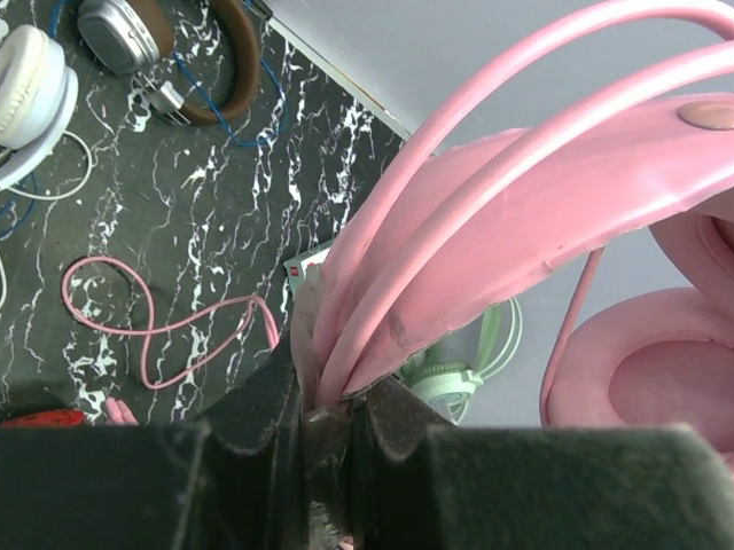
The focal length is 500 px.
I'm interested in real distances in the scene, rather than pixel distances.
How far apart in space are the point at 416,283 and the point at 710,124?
6.7cm

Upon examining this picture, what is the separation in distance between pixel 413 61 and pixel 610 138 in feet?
2.044

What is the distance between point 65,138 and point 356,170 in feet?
1.303

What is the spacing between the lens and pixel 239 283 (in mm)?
579

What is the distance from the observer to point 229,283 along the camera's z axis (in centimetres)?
56.9

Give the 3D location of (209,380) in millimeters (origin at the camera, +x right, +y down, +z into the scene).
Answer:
(-180, 121, 553)

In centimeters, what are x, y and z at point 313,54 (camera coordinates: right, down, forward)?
(-7.1, -29.2, 65.3)

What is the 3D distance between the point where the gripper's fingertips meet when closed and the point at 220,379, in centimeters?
45.8

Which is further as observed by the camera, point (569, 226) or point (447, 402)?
point (447, 402)

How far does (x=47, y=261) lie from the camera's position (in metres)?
0.418

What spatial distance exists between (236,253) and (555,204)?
1.688 ft

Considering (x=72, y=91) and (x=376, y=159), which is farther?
(x=376, y=159)

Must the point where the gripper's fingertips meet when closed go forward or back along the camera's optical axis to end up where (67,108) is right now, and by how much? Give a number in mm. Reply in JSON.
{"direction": "forward", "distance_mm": 213}

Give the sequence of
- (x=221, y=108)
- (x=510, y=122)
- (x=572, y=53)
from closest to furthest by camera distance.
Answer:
(x=221, y=108) < (x=572, y=53) < (x=510, y=122)

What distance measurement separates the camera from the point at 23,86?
1.093ft

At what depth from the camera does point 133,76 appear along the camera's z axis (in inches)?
18.19

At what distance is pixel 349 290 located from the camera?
0.108 m

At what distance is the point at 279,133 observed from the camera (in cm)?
61.5

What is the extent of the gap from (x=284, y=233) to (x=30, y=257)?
0.962ft

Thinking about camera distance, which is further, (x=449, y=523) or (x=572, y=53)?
(x=572, y=53)

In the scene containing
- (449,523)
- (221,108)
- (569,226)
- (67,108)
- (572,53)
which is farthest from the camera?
(572,53)

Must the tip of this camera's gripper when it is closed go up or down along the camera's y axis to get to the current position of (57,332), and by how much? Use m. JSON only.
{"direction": "down", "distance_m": 0.033}

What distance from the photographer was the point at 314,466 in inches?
4.07

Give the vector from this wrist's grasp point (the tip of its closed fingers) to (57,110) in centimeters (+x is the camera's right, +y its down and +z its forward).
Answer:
(-22.3, -14.4, 21.1)

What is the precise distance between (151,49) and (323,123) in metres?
0.285

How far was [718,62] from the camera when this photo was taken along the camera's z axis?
0.098 m

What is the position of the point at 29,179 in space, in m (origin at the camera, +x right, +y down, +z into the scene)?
(-0.290, -0.082, 0.404)
